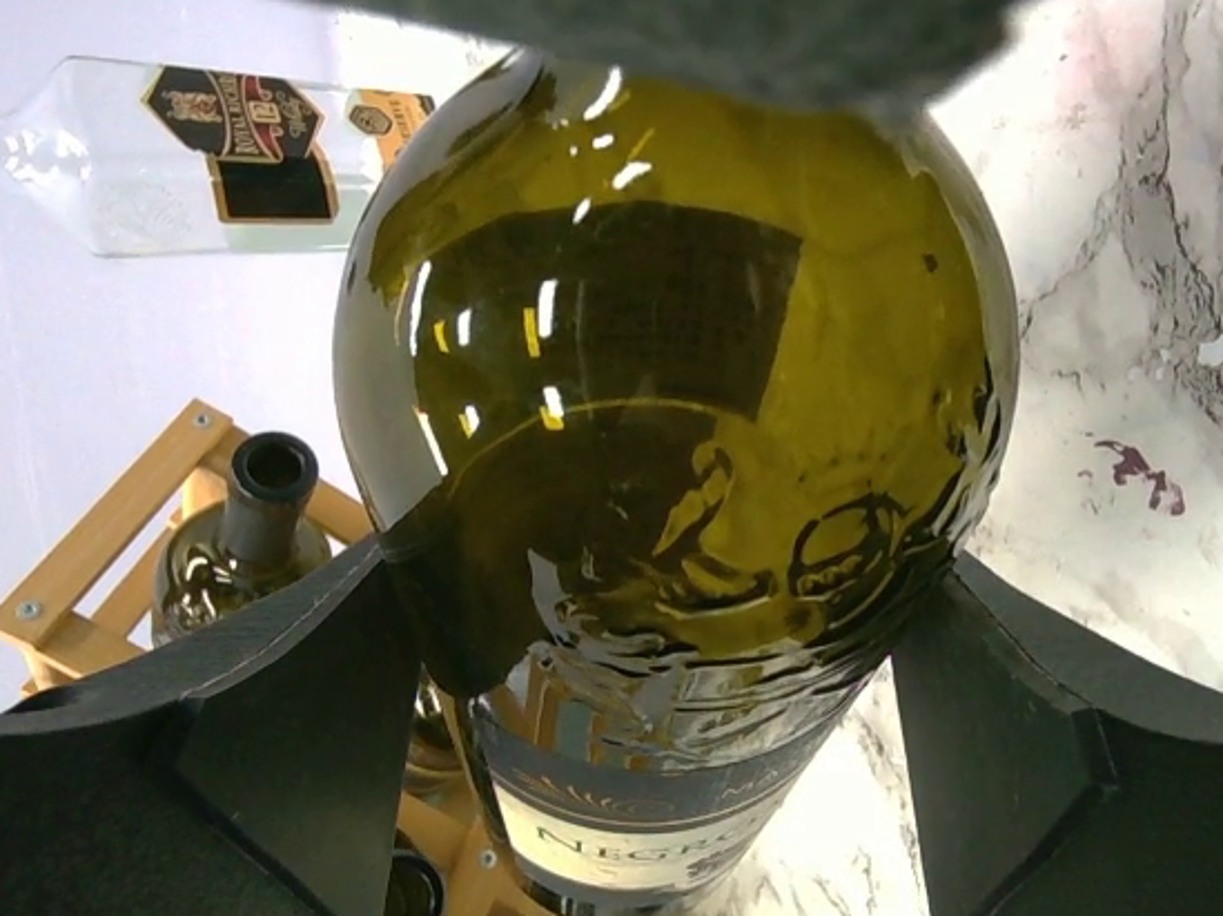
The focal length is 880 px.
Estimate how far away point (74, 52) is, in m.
0.601
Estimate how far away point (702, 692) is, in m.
0.086
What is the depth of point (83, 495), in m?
0.609
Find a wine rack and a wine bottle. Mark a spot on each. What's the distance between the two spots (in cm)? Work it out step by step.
Wine rack: at (65, 642), depth ≈ 34.5 cm
Wine bottle: at (154, 159), depth ≈ 35.1 cm
Gap across the image ≈ 19.8 cm
Depth gap = 35.1 − 34.5 = 0.6 cm
Total distance = √(gap across the image² + depth gap²) = √(19.8² + 0.6²) = 19.8 cm
